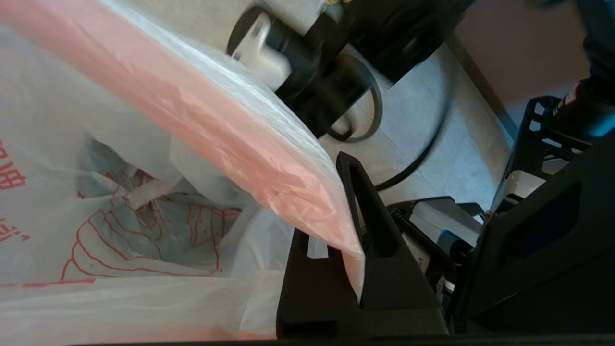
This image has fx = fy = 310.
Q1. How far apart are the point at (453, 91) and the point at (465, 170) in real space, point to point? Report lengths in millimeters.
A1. 304 millimetres.

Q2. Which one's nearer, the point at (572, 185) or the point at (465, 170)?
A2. The point at (572, 185).

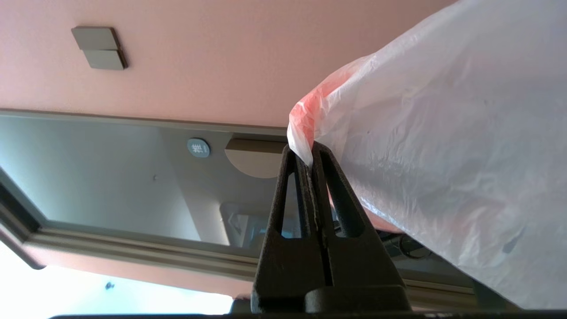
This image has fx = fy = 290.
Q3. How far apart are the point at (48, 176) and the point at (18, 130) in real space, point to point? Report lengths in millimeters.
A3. 182 millimetres.

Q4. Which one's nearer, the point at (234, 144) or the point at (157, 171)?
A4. The point at (234, 144).

